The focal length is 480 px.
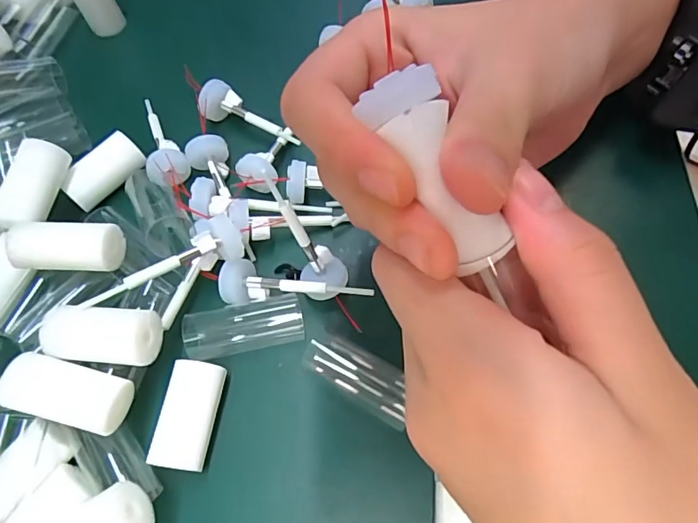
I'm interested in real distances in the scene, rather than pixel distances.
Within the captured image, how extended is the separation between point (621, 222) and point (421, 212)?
0.595ft

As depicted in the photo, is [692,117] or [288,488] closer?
[288,488]

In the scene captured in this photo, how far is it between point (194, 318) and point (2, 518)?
9.8 centimetres

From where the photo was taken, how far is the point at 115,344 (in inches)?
7.14

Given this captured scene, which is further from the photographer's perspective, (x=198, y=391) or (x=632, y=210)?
(x=632, y=210)

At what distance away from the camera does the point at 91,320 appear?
7.31 inches

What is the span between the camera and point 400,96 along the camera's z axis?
0.106m

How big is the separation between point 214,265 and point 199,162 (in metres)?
0.061

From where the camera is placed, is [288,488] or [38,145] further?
[38,145]

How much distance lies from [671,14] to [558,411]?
0.206m

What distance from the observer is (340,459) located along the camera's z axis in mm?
191

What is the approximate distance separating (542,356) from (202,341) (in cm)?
14.5

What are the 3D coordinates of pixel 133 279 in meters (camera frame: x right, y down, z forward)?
(-0.085, 0.007, 0.189)

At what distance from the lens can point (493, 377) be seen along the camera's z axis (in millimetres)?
94

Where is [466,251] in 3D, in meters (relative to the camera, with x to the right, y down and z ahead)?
(0.027, -0.002, 0.110)

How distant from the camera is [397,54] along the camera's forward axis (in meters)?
0.139

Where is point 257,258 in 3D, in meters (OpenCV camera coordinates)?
(-0.044, -0.002, 0.229)

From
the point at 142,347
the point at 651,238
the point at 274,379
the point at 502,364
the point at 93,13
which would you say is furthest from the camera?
the point at 93,13

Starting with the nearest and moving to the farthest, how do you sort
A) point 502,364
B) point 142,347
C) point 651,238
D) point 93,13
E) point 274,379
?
point 502,364 → point 142,347 → point 274,379 → point 651,238 → point 93,13

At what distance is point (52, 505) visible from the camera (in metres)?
0.175

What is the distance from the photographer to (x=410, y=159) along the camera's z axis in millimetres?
105

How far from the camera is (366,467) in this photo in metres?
0.190

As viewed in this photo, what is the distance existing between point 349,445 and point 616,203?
0.180 metres
